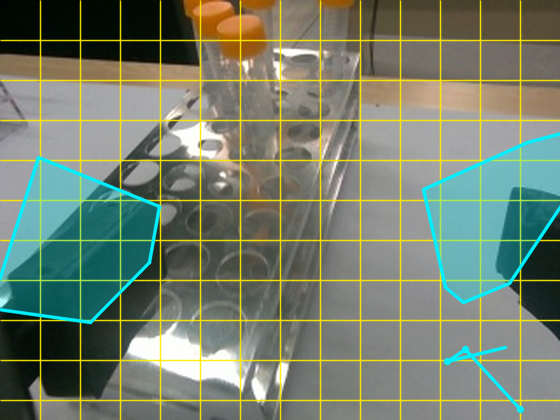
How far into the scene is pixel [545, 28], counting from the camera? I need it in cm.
117.8
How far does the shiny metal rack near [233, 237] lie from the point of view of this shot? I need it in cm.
15.3
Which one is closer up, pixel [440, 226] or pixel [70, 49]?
pixel [440, 226]
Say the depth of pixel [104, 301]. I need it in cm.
7.1
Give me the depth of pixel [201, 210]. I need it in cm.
16.6
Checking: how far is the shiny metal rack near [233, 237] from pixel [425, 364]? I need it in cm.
11.4
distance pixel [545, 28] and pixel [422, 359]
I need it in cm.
143.7
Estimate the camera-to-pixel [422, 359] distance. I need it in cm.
18.3
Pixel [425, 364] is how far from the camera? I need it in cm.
18.1
